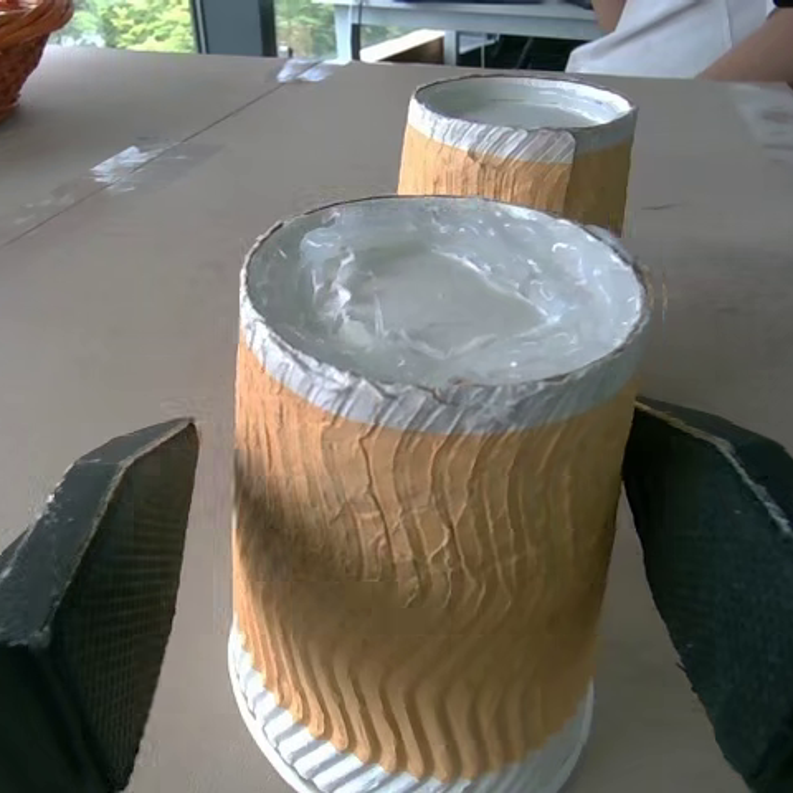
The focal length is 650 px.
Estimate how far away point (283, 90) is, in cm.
50.1
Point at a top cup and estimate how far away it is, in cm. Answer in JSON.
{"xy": [531, 141], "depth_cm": 14.1}
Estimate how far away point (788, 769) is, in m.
0.063
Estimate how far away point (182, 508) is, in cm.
9.3
